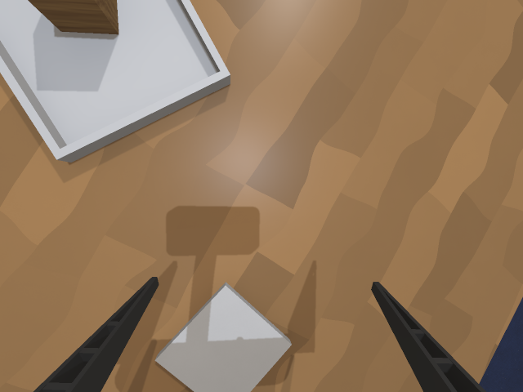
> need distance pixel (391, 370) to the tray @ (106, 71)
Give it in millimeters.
327 millimeters
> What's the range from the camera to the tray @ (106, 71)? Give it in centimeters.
14.5 centimeters
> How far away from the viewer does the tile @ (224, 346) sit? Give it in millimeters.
156 millimeters
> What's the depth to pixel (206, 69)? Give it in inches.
6.1 inches
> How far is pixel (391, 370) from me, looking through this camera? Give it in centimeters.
18.3 centimeters
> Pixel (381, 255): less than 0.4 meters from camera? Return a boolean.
true
